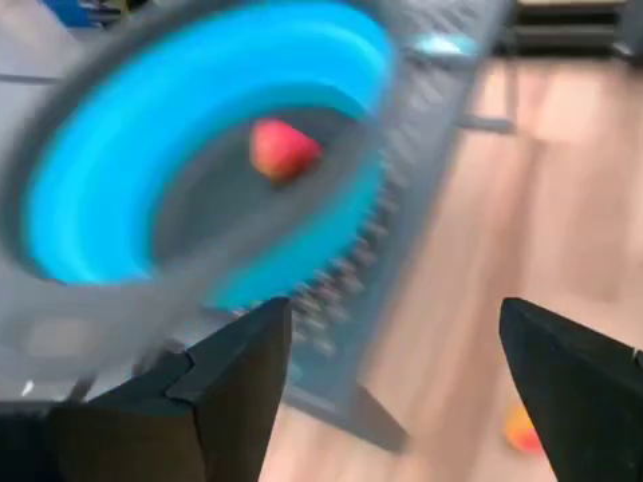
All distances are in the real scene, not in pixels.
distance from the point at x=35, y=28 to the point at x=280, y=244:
4.378 m
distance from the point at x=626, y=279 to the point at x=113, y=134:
0.358 m
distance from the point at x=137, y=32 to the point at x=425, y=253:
0.264 m
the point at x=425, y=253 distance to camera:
0.377 m
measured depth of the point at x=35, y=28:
3.554 m
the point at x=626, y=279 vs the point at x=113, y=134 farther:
the point at x=626, y=279
